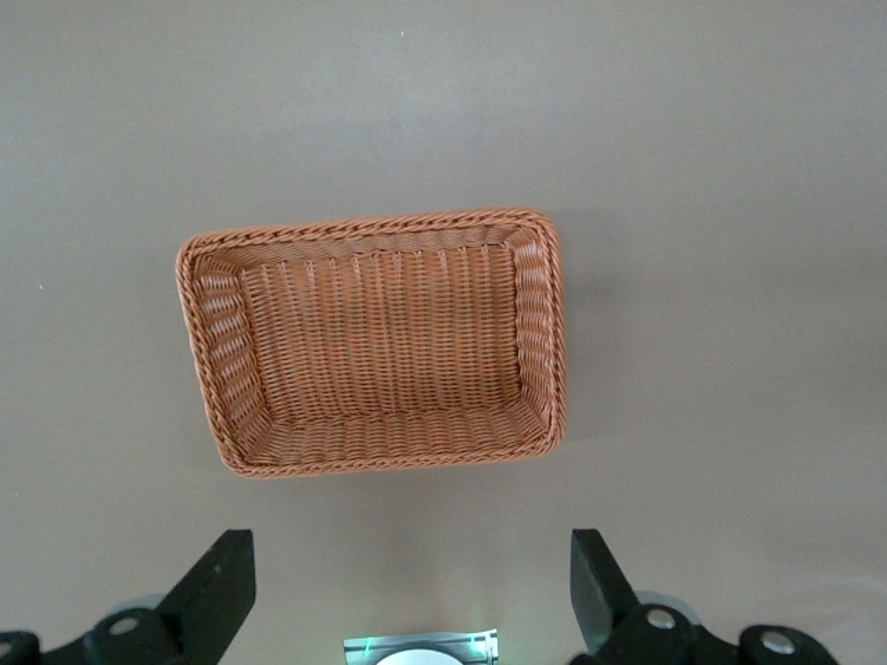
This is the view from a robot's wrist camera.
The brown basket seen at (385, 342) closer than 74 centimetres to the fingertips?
yep
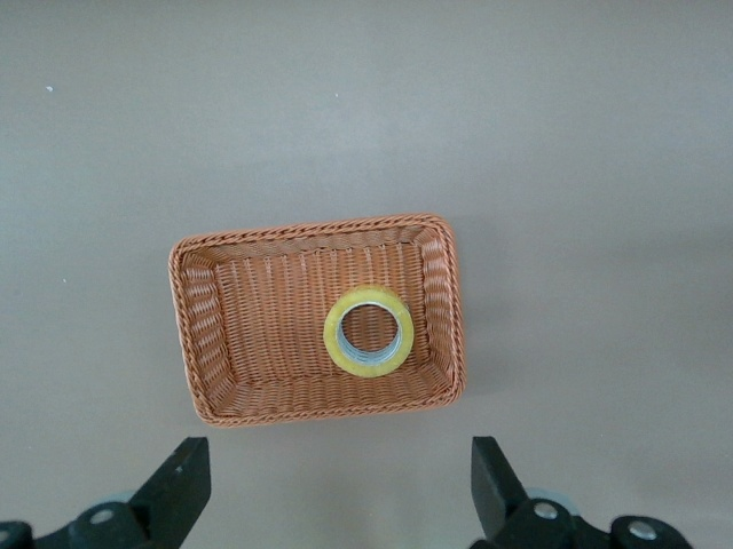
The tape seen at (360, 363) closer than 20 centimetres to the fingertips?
nope
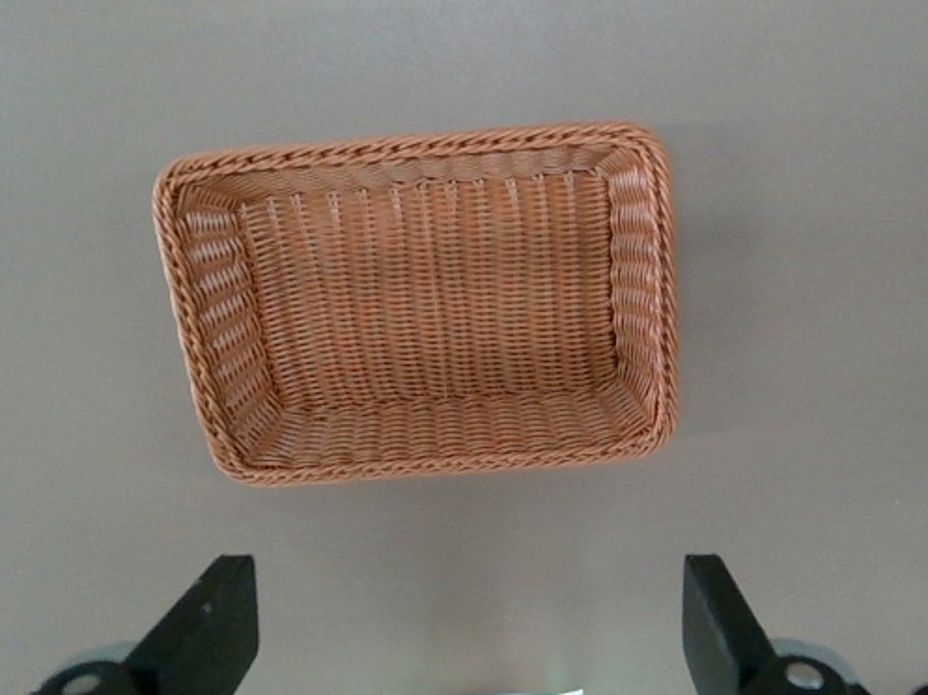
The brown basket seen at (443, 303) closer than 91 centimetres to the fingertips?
yep
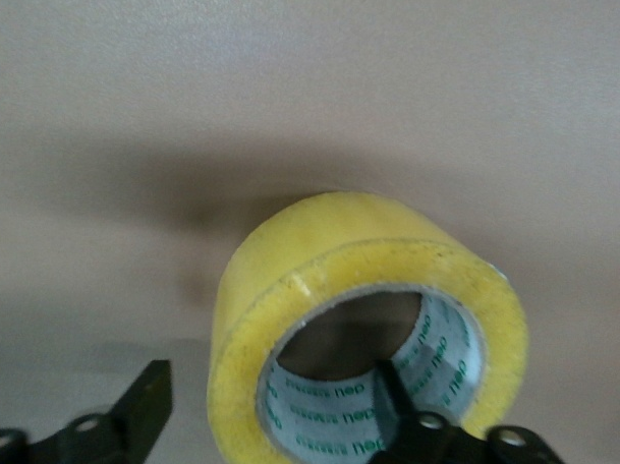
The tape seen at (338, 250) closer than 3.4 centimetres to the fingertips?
nope
